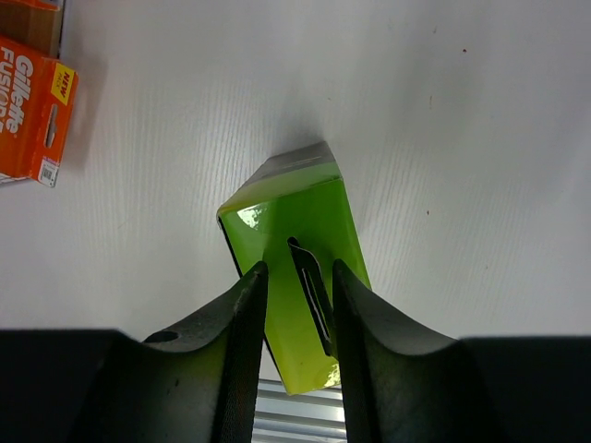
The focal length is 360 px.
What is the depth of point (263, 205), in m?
0.144
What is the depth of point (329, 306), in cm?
15.2
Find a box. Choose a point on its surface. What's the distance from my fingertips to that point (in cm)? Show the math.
Where the fingertips would meet: at (296, 268), depth ≈ 14.9 cm
Box: at (38, 87), depth ≈ 27.3 cm
Ahead = object depth − fingertip depth = 27.3 − 14.9 = 12.4 cm
Right of the fingertips ≈ -19.9 cm
Down from the fingertips ≈ -12.3 cm
Distance = √(ahead² + right² + down²) = √(12.4² + (-19.9)² + (-12.3)²) = 26.5 cm
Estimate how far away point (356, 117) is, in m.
0.308
